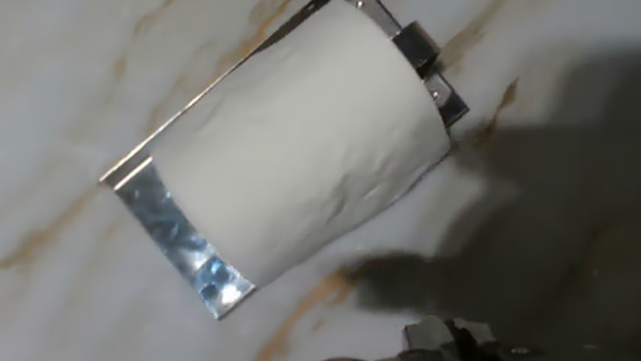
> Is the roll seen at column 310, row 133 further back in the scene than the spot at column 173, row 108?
no
